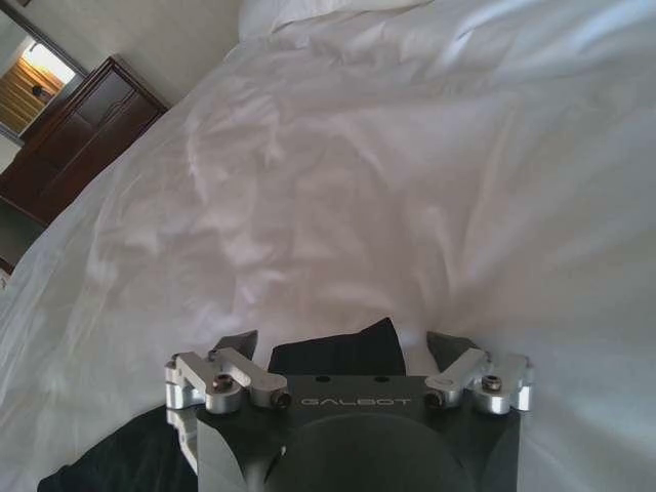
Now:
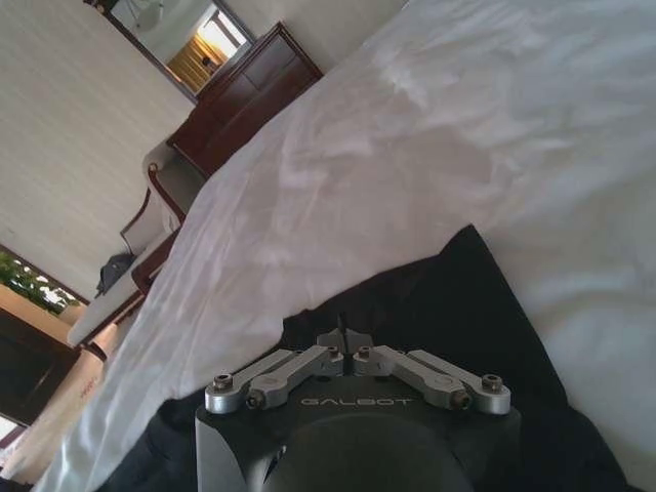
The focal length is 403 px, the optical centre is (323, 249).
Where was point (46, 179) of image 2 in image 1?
out of view
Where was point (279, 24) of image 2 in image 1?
[110, 58]
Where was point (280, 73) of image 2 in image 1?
[119, 110]
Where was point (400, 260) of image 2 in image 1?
[151, 405]
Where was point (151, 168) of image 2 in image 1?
out of view
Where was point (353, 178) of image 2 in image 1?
[136, 285]
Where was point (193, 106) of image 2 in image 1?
[18, 147]
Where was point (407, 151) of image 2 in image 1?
[181, 257]
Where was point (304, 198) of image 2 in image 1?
[96, 301]
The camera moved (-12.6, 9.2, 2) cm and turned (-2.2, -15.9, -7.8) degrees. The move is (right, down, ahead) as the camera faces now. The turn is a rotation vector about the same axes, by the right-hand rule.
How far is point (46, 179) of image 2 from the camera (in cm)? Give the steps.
Match in image 1: out of view, so can't triangulate
Depth ≈ 346.1 cm
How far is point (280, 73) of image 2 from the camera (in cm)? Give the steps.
Match in image 1: (119, 110)
Lens distortion: small
Corrected for the turn = (119, 110) rotated by (2.2, 15.9, 7.8) degrees = (262, 88)
Shift in x = 262 - 280 = -18 px
Pixels from centre = 262 - 323 = -61 px
Depth = (focal length · move right - pixels from centre · move ahead) / shift = (403 · (-12.6) - (-61) · 2) / (-18) = (-5077.8 - (-122)) / (-18) = -4955.8 / (-18) = 275.3 cm
